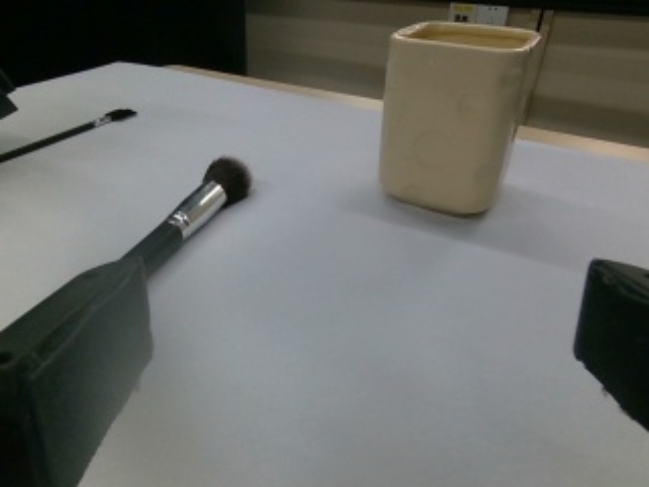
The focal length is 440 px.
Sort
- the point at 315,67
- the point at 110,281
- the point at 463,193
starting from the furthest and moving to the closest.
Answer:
the point at 315,67
the point at 463,193
the point at 110,281

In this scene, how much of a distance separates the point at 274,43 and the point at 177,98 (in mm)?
1362

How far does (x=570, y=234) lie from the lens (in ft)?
0.94

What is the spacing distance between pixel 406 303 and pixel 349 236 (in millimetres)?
68

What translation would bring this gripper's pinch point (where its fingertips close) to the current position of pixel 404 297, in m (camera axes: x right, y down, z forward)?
(0.035, 0.022, 0.123)

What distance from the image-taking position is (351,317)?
0.732ft

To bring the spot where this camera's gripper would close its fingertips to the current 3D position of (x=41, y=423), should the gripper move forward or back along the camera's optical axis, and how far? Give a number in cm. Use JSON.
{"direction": "back", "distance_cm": 5.5}

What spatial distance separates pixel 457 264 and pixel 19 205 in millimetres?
304

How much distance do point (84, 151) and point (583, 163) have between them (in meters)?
0.44

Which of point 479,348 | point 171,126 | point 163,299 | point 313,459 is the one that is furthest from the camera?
point 171,126

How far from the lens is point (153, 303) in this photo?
23.1cm

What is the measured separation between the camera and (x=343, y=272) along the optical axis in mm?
253

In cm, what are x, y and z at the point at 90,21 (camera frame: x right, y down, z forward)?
(-62.3, -59.1, 115.9)

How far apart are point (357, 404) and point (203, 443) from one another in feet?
0.20

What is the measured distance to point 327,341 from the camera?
0.21 metres

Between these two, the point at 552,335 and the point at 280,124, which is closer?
the point at 552,335

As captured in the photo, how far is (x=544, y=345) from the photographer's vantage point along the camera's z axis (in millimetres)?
207

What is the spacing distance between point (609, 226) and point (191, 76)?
533 millimetres

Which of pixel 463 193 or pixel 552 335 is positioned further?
pixel 463 193

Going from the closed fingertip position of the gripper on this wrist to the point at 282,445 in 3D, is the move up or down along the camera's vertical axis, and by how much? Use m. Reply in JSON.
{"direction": "down", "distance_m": 0.071}

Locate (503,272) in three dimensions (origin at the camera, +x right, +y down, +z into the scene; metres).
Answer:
(0.103, 0.017, 0.253)

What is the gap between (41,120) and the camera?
0.46 metres

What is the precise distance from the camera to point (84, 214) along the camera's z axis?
0.30m

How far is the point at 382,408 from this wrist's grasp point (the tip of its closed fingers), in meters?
0.09

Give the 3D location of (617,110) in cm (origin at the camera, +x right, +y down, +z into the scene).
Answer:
(87.4, -39.7, 131.0)

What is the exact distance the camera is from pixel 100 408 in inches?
2.78

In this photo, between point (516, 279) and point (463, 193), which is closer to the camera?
point (516, 279)
